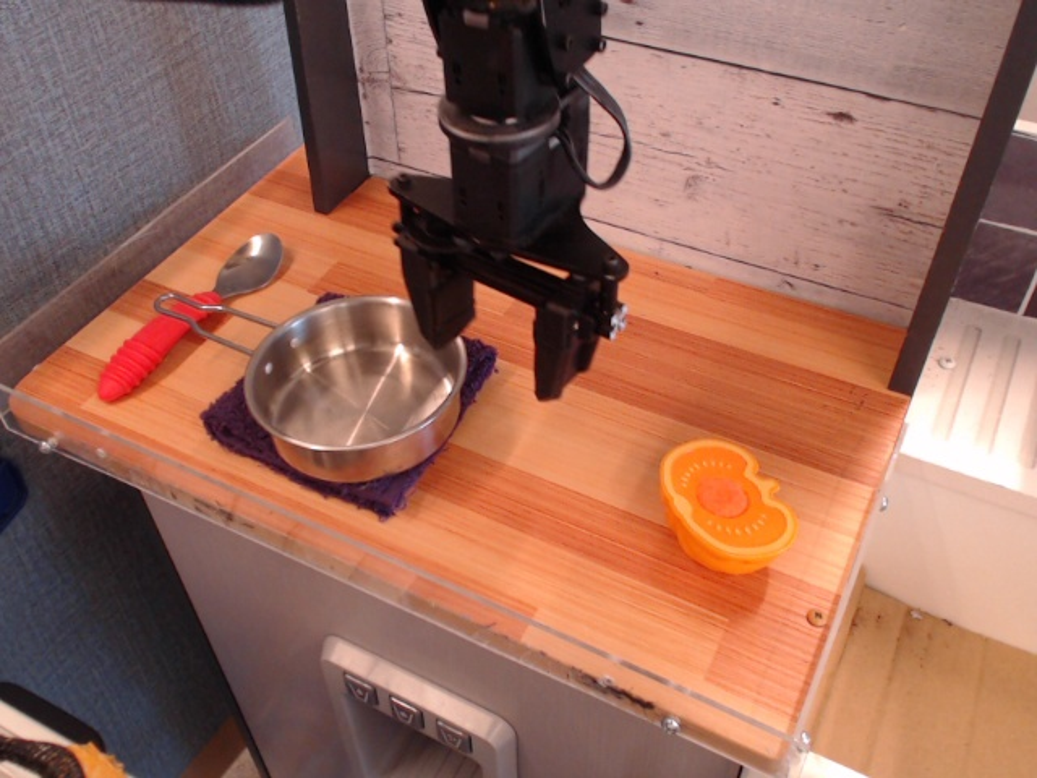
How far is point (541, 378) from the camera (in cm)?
36.9
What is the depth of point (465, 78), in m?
0.309
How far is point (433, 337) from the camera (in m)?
0.398
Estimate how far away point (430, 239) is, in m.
0.375
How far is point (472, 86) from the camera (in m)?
0.310
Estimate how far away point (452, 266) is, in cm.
37.7
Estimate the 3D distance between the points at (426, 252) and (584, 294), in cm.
6.7
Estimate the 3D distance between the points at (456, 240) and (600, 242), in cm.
6.2
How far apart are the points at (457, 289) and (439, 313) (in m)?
0.013
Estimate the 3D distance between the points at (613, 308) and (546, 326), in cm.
2.4
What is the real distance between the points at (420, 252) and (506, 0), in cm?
10.3
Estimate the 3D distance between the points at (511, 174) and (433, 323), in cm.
9.0
